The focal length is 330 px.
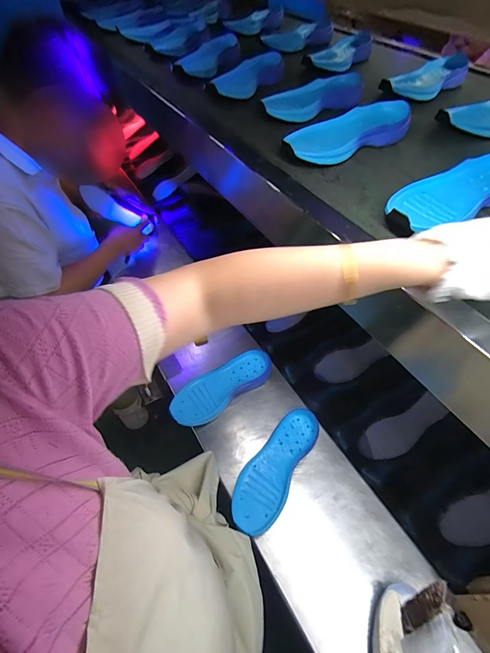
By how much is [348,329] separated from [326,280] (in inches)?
22.47

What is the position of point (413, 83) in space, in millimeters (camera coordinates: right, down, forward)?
(385, -555, 776)

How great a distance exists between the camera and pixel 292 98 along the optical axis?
0.68 meters

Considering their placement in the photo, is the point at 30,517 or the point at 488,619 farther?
the point at 488,619

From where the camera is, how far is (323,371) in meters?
0.84

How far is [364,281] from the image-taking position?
305mm

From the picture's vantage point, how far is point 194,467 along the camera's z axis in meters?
0.53

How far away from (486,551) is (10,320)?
822 mm

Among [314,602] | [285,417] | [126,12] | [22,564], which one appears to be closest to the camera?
[22,564]

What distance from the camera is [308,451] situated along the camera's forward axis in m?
0.67

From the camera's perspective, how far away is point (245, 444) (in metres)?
0.68

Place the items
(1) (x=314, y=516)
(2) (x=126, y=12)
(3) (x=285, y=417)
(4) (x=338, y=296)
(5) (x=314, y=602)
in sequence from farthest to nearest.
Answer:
(2) (x=126, y=12)
(3) (x=285, y=417)
(1) (x=314, y=516)
(5) (x=314, y=602)
(4) (x=338, y=296)

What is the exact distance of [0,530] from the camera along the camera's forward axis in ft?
0.56

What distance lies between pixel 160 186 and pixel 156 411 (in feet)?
2.91

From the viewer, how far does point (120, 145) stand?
1.26 meters

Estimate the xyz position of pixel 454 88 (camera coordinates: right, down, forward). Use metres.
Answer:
(0.489, -0.553, 0.791)

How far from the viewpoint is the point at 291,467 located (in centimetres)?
64.0

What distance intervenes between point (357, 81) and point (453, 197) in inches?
15.68

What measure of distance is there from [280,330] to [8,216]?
671 millimetres

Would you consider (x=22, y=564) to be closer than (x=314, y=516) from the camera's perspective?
Yes

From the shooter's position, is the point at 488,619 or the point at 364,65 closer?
the point at 488,619

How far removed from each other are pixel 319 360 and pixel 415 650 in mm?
634

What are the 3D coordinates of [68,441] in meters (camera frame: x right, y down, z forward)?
(-0.121, 0.079, 0.222)
